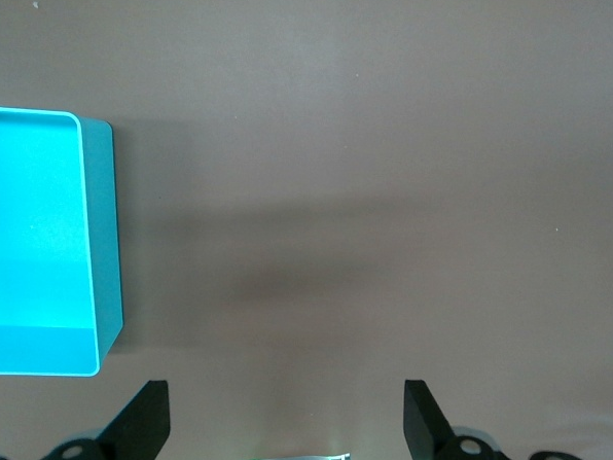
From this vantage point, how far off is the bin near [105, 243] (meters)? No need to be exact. The camera is 0.50 meters from the bin near [105, 243].
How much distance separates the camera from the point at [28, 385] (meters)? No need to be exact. Approximately 0.61 meters.
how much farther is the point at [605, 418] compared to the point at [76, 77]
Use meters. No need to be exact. Around 0.20 meters deeper.
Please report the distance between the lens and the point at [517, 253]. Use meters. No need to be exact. About 0.59 meters.
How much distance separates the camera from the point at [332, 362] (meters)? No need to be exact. 0.63 meters, roughly.
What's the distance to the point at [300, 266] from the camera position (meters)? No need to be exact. The point at [300, 266] sits about 0.58 meters away.
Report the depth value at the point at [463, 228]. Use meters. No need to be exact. Depth: 0.58 meters.
